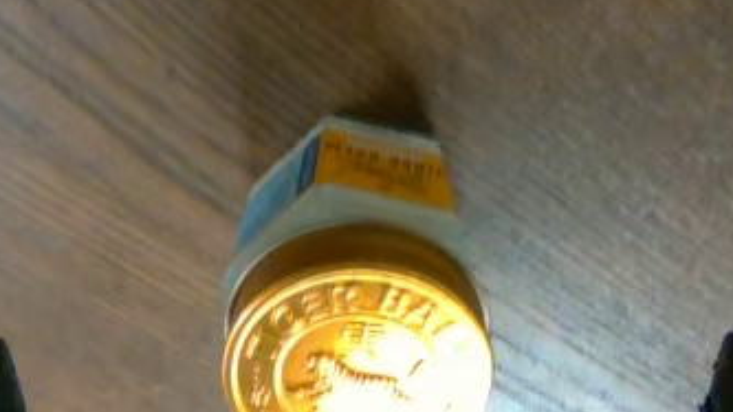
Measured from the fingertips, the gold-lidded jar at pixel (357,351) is 0.4 centimeters away.
